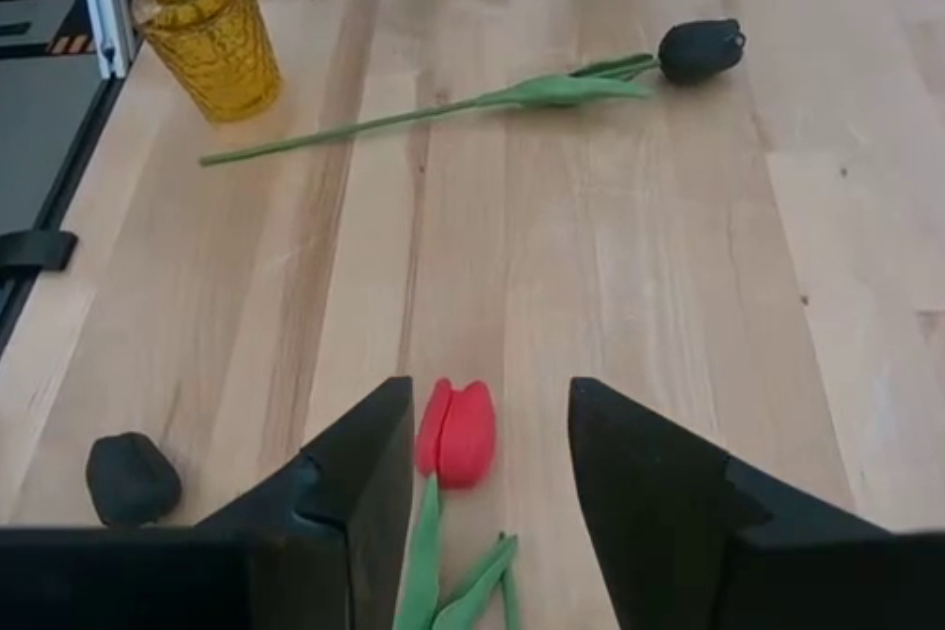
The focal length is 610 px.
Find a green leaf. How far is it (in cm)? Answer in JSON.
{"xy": [557, 89], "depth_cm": 35.5}
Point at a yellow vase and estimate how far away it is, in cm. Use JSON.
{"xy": [195, 10], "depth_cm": 34.5}
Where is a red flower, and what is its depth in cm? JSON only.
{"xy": [458, 430], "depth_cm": 25.1}
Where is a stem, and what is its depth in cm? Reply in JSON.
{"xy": [345, 132], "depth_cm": 38.3}
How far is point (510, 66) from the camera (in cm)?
39.3
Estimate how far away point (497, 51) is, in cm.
40.1
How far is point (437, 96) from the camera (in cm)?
38.9
